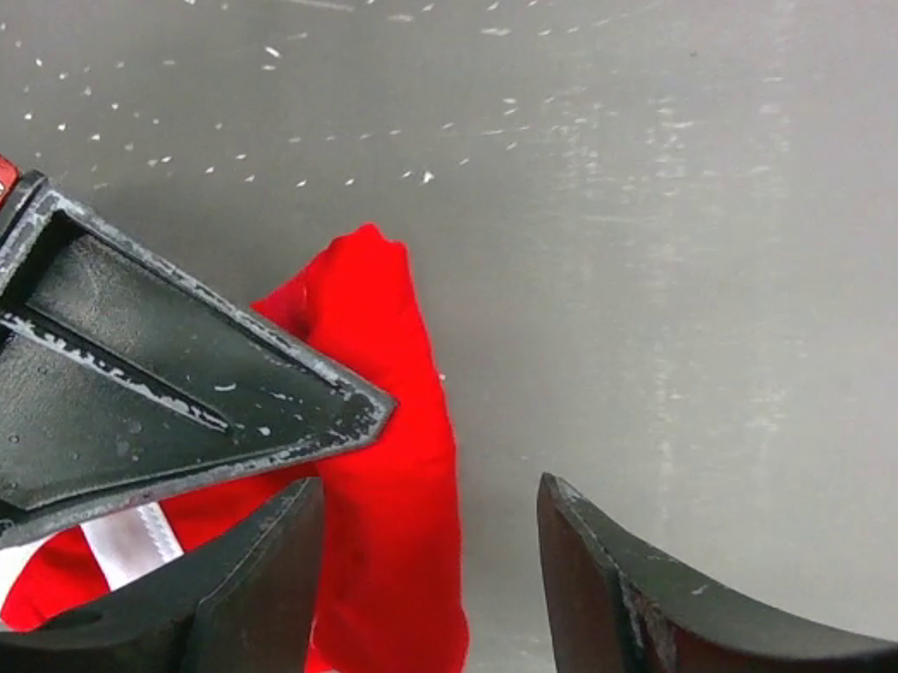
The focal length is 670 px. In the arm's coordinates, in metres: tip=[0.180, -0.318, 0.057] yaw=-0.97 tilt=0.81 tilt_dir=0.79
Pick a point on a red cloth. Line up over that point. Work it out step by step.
Red cloth: at (389, 615)
Going straight down, the gripper lands at: (440, 483)
Gap right in the picture ≈ -0.009 m
Gap up in the picture ≈ -0.029 m
Picture right, in the arm's axes = (cos(yaw), sin(yaw)) = (cos(-0.97), sin(-0.97)) = (0.565, -0.825)
Picture up, in the arm's axes = (-sin(yaw), cos(yaw)) = (0.825, 0.565)
Move = gap right × picture right + gap up × picture up = -0.009 × (0.565, -0.825) + (-0.029) × (0.825, 0.565) = (-0.029, -0.009) m
New position = tip + move = (0.180, -0.318) + (-0.029, -0.009) = (0.151, -0.327) m
Distance to move = √((-0.029)² + (-0.009)²) = 0.030 m
Already lined up (within 0.02 m)? 0.030 ≥ 0.02, so no
